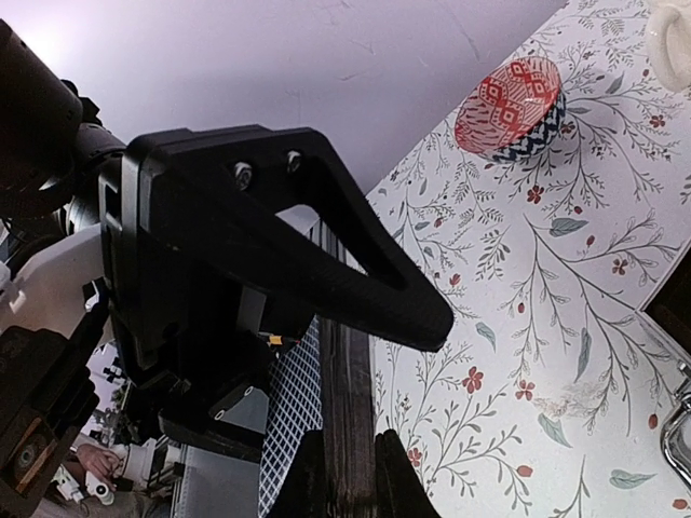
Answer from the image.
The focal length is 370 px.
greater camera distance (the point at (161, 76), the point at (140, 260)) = point at (161, 76)
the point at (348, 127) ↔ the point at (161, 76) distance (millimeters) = 308
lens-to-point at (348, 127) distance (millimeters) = 549
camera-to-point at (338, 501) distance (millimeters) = 66
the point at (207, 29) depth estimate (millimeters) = 434
